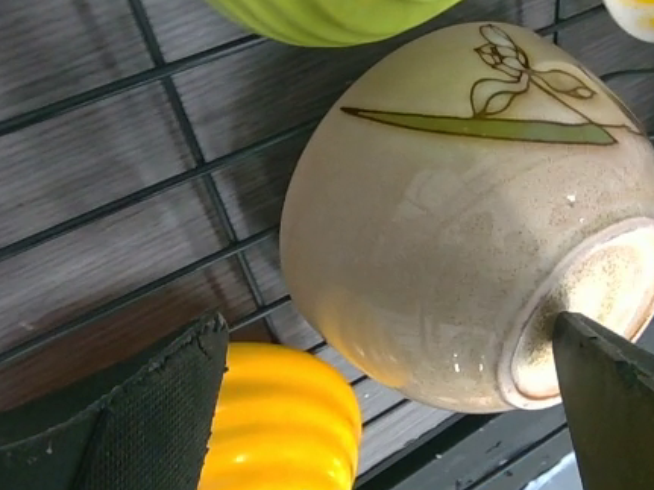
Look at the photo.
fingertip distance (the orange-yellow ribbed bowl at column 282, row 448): 0.05 m
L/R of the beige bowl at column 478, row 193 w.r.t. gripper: Right
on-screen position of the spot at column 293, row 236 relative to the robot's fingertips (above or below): Above
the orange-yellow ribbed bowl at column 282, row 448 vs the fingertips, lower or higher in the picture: Lower
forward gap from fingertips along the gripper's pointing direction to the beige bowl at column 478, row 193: 0.01 m
